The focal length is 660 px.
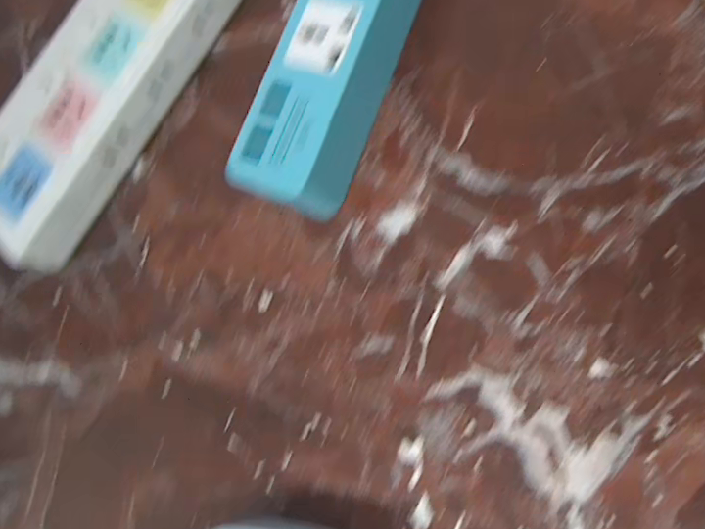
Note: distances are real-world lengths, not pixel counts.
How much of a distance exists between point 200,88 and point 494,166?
0.640 ft

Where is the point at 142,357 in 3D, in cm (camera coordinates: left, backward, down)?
(10.1, -39.2, 4.2)

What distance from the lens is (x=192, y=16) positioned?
0.402 m

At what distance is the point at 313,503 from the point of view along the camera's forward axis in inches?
12.66

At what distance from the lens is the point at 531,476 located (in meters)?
0.271

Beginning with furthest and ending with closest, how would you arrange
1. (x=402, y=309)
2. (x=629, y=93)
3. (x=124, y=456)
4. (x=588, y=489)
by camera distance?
1. (x=124, y=456)
2. (x=402, y=309)
3. (x=629, y=93)
4. (x=588, y=489)

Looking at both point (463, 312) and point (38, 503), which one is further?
point (38, 503)

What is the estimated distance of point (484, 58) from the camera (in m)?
0.325

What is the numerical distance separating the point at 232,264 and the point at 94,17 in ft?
0.557

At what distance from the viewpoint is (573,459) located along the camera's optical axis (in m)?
0.264

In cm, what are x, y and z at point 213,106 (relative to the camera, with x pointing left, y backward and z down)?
(7.4, -41.1, -8.7)

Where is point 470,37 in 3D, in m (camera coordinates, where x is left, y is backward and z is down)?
(-0.060, -0.332, -0.109)

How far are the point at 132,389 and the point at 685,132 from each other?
30.1 centimetres

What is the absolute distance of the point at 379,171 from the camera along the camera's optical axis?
1.123 feet

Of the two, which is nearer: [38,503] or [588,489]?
[588,489]

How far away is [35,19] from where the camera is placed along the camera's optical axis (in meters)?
0.513

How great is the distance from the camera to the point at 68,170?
1.345 ft

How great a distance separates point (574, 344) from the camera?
0.272 meters

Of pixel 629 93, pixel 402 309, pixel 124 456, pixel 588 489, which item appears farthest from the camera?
pixel 124 456

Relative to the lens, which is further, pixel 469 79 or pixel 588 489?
pixel 469 79

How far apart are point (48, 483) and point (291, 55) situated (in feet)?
0.784

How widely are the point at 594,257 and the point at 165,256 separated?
23.5 centimetres

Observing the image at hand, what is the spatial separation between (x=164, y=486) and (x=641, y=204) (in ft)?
0.852
